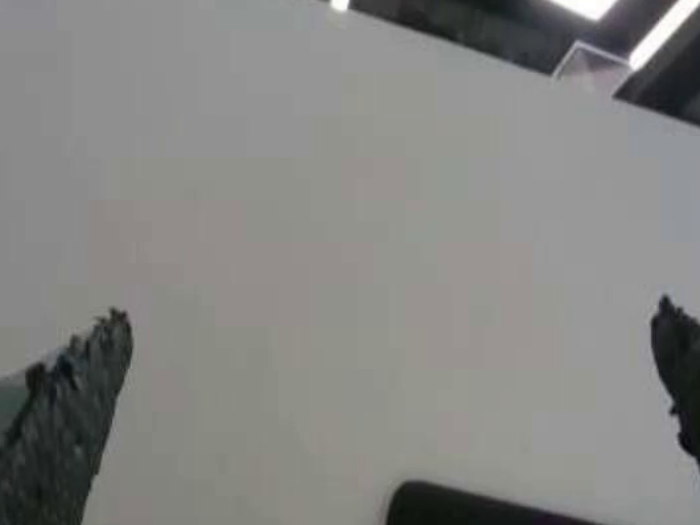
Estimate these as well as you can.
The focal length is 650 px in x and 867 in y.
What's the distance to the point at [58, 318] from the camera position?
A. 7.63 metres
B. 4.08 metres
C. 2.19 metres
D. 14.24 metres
C
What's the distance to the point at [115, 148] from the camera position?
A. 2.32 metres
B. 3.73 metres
A
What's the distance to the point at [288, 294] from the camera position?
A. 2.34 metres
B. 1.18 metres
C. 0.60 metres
A
